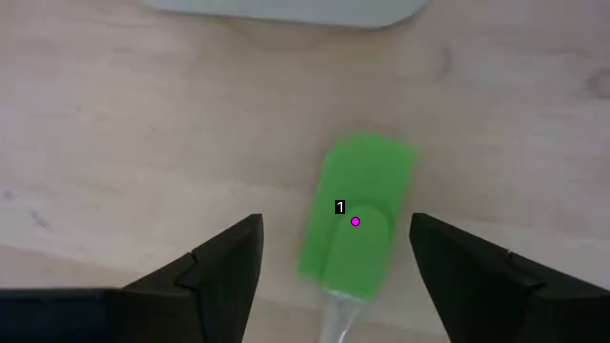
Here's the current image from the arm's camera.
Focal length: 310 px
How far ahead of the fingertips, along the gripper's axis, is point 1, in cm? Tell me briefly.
1.1 centimeters in the pointing direction.
